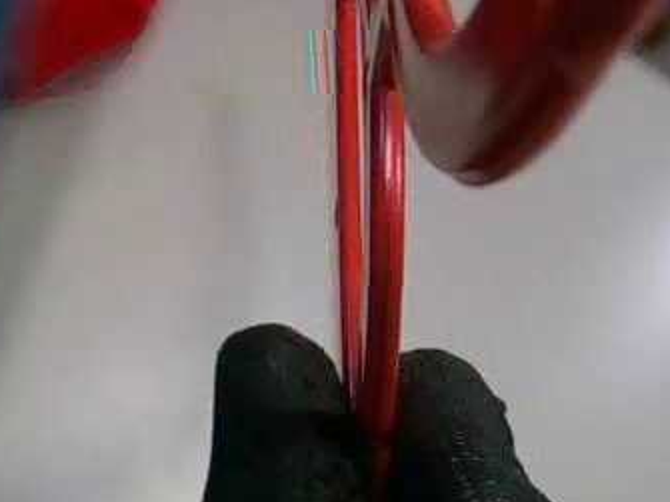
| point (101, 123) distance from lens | 35 centimeters |
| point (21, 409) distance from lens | 23 centimeters |
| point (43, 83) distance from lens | 37 centimeters |
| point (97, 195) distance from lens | 32 centimeters |
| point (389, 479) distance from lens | 7 centimeters |
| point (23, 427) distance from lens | 23 centimeters |
